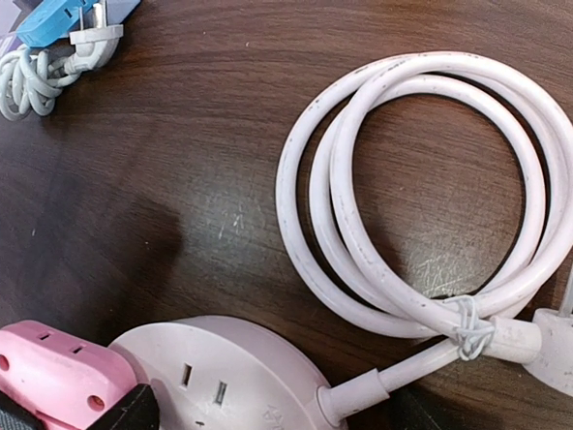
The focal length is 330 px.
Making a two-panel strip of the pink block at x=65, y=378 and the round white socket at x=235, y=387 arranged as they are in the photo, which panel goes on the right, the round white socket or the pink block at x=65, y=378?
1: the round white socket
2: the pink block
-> 1
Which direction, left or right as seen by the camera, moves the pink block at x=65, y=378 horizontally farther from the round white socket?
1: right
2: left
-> 2
